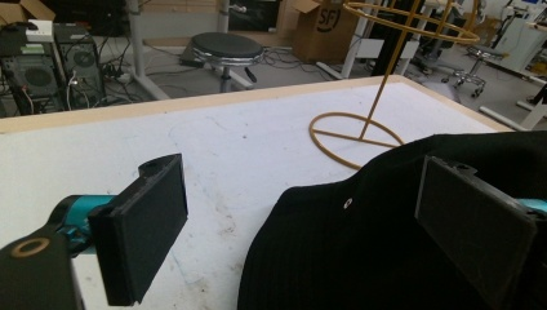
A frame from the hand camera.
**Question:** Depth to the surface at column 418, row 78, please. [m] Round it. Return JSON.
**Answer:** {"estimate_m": 2.96}

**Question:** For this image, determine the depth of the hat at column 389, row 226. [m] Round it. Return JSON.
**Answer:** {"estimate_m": 0.16}

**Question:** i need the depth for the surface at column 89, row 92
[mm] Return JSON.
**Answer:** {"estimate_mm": 1402}

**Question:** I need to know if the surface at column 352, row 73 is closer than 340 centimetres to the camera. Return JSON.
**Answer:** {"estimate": true}

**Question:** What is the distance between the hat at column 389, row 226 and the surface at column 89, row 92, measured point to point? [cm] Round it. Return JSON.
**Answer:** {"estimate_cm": 163}

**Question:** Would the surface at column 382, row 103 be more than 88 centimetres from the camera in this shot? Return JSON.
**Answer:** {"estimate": false}

